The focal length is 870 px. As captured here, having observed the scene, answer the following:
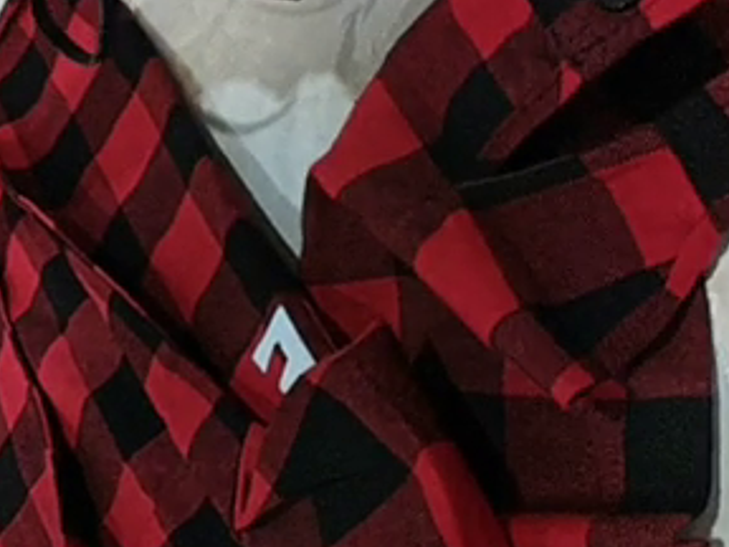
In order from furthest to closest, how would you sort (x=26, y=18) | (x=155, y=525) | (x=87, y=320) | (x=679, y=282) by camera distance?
(x=26, y=18) > (x=87, y=320) > (x=155, y=525) > (x=679, y=282)

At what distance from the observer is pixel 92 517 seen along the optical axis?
363mm

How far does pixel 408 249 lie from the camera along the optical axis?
23.3cm

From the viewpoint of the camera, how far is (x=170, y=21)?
0.383 metres

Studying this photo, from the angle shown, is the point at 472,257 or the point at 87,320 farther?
the point at 87,320

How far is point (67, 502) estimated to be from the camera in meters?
0.380

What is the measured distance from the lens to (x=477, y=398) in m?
0.239

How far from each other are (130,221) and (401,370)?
17.6cm

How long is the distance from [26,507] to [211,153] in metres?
0.205

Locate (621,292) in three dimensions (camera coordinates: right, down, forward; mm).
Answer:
(65, 5, 213)

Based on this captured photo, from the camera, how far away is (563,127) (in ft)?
0.728

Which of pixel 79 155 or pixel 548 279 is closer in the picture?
pixel 548 279

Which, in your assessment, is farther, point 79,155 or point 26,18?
point 26,18

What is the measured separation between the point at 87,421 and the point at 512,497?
209 millimetres

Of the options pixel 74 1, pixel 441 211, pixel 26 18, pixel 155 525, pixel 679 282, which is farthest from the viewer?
pixel 26 18

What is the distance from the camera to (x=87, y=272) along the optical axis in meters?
0.346

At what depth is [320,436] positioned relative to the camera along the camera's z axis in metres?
0.240

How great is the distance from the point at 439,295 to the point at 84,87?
26.1cm

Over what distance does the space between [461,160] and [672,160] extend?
5.6 centimetres

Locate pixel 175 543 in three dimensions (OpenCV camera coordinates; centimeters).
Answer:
(-7.1, 10.3, 31.2)

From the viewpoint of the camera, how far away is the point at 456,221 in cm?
22.7

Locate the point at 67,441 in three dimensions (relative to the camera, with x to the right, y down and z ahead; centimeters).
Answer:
(-13.8, 7.9, 38.2)
